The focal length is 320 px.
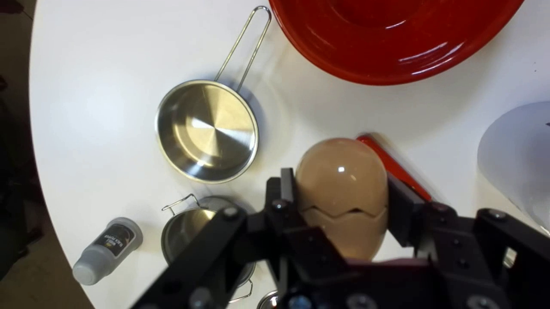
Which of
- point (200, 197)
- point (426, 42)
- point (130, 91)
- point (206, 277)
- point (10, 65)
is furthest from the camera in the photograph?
point (10, 65)

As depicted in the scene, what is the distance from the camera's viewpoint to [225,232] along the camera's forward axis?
107mm

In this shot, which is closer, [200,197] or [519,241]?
[519,241]

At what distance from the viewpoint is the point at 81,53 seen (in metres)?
0.320

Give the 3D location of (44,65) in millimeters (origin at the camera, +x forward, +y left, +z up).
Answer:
(332, 244, 95)

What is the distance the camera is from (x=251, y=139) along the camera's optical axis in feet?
1.021

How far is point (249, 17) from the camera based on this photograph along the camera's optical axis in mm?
278

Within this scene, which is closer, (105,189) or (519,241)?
(519,241)

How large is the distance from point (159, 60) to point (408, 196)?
266 millimetres

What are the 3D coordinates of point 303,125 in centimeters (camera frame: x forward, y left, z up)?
(30.4, -2.6, 2.9)

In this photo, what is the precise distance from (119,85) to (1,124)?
1.482 m

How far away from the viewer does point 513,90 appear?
26.2 centimetres

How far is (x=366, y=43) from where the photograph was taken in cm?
25.8

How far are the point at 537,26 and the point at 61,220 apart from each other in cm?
54.0

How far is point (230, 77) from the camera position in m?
0.300

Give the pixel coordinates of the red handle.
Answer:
(392, 167)

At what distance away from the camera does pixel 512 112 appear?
264 mm

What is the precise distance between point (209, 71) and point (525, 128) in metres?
0.267
